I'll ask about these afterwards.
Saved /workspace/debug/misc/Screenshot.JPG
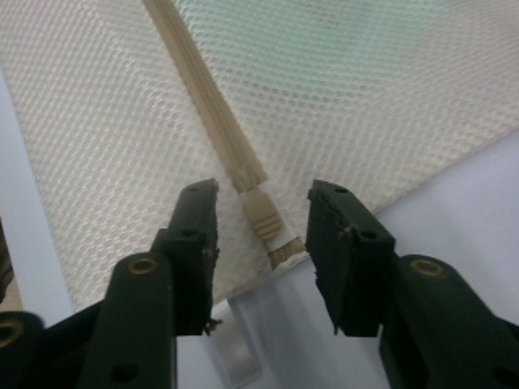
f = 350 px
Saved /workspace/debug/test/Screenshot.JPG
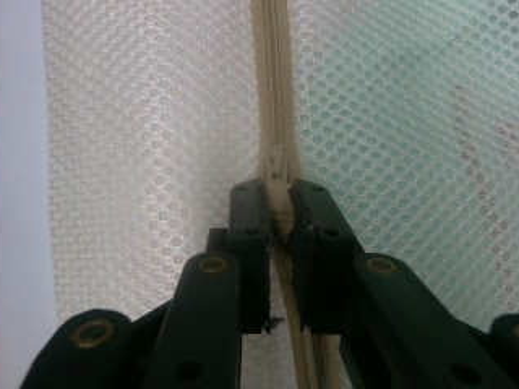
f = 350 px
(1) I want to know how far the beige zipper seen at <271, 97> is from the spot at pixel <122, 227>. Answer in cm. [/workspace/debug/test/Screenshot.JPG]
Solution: Close to 6.6cm.
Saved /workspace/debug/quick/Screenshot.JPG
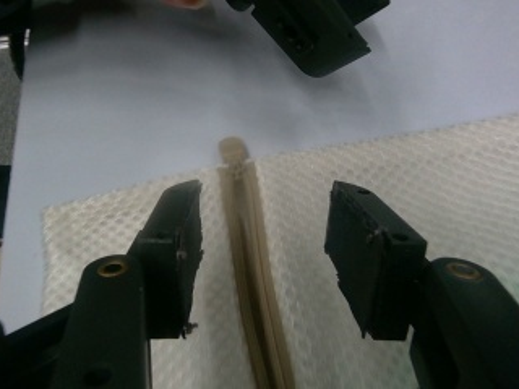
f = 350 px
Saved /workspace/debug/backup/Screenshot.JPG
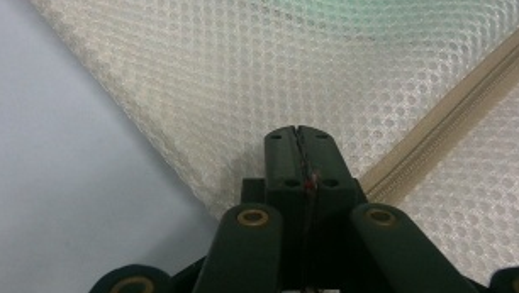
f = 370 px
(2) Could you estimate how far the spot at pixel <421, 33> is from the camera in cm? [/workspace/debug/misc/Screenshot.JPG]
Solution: Estimated at 18.2cm.
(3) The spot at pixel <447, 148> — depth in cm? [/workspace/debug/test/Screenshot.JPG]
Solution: I'd say 12.7cm.
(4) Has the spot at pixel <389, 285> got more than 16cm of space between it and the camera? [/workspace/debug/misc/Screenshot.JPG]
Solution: No.
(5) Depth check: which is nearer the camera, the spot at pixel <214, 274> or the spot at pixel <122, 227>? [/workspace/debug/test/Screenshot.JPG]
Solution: Should be the spot at pixel <214, 274>.
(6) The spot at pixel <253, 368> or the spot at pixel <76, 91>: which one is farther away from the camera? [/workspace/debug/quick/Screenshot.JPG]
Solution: The spot at pixel <76, 91> is further.
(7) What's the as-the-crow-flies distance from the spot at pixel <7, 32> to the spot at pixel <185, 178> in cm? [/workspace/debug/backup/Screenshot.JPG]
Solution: Looks like 8.4cm.
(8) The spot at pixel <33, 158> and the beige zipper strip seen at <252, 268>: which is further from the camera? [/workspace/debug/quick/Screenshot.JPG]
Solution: That would be the spot at pixel <33, 158>.
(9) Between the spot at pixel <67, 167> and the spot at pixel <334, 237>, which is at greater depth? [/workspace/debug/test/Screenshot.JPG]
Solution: The farther one is the spot at pixel <67, 167>.
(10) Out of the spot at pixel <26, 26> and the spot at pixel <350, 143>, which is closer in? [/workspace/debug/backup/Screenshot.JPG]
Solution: The spot at pixel <350, 143> is in front.
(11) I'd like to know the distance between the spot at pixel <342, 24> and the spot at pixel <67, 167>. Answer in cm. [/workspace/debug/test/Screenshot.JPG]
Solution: 10.9cm or so.
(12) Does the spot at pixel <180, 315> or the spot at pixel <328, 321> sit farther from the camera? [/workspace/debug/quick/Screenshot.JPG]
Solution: My answer is the spot at pixel <328, 321>.
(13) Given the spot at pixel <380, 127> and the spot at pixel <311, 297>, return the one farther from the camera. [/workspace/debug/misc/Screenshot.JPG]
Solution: It would be the spot at pixel <380, 127>.
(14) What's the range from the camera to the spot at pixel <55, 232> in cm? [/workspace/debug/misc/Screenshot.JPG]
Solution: It's about 14.0cm away.
